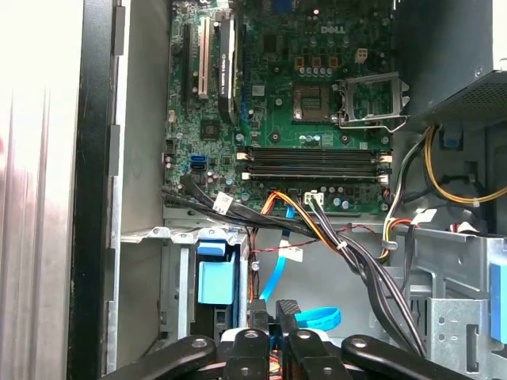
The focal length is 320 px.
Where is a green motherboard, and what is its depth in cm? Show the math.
Pixel: (310, 86)
Opposite edges: (168, 97), (392, 108)
Size in the image = √((392 − 168)² + (108 − 97)²) = 224 px
Actual size ≈ 23.9 cm
Depth = focal length × actual size ÷ size in the image = 320 × 23.9 ÷ 224 = 34.1 cm
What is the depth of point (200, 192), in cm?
28.0
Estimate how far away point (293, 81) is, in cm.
34.2
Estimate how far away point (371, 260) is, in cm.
27.3
